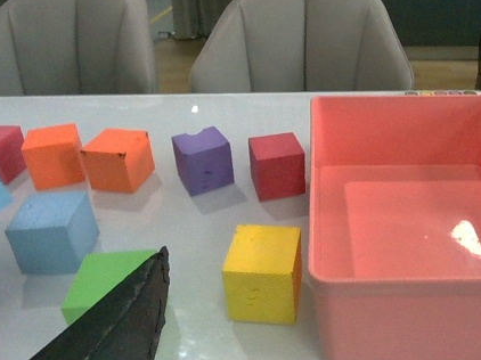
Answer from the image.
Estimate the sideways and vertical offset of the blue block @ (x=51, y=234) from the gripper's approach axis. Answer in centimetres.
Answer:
To center the blue block @ (x=51, y=234) on the tool axis, the gripper moves 25.1 centimetres to the left and 21.4 centimetres down.
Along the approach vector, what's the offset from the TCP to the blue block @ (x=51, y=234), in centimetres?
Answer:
Approximately 26.4 centimetres.
